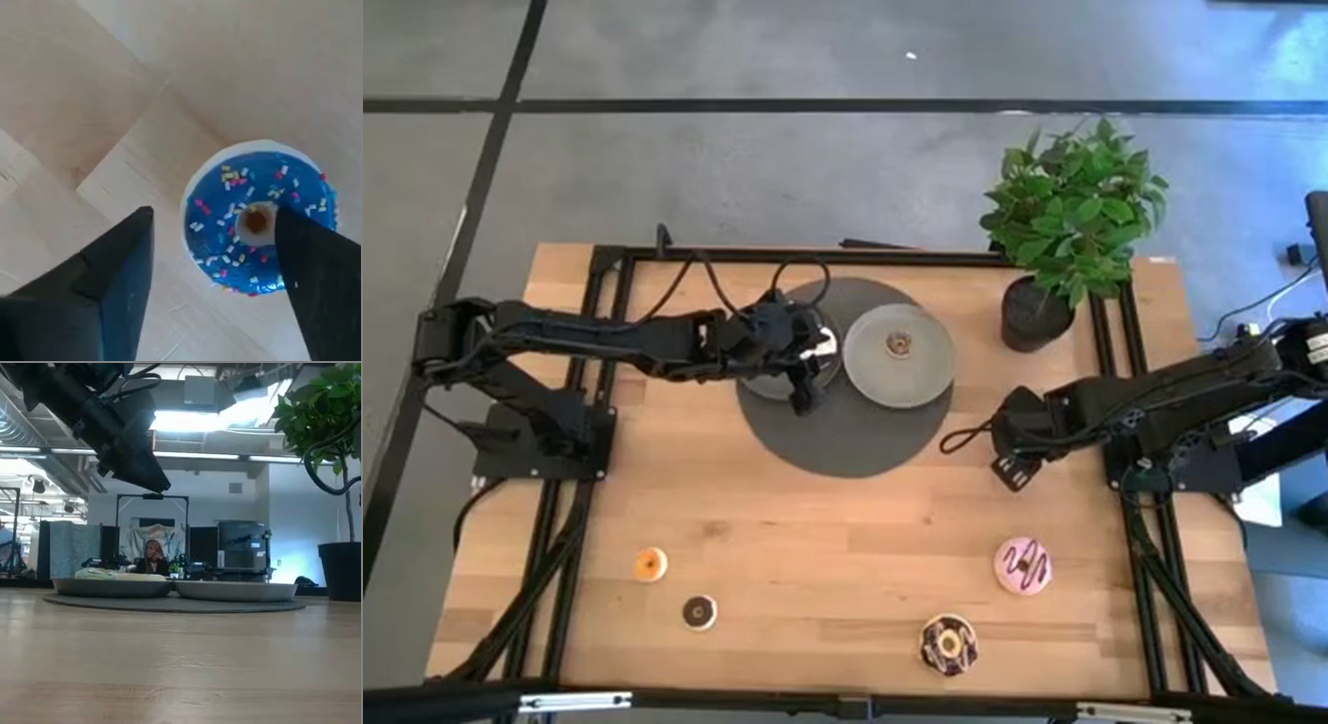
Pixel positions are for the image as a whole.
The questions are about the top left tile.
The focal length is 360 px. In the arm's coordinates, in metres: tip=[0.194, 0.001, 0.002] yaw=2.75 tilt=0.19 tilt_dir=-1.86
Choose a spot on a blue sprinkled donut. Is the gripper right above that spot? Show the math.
Blue sprinkled donut: at (237, 219)
Going straight down, the gripper lands at: (221, 229)
Offset right in the picture ≈ 0.004 m
Offset up in the picture ≈ 0.006 m
Picture right, in the arm's axes = (cos(yaw), sin(yaw)) = (cos(2.75), sin(2.75)) = (-0.924, 0.382)
Picture up, in the arm's axes = (-sin(yaw), cos(yaw)) = (-0.382, -0.924)
Move = offset right × picture right + offset up × picture up = 0.004 × (-0.924, 0.382) + 0.006 × (-0.382, -0.924) = (-0.006, -0.004) m
Goal = tip + move = (0.194, 0.001) + (-0.006, -0.004) = (0.188, -0.003) m
Distance to move = √((-0.006)² + (-0.004)²) = 0.007 m
Lined up (within 0.02 m)? 0.007 < 0.02, so yes
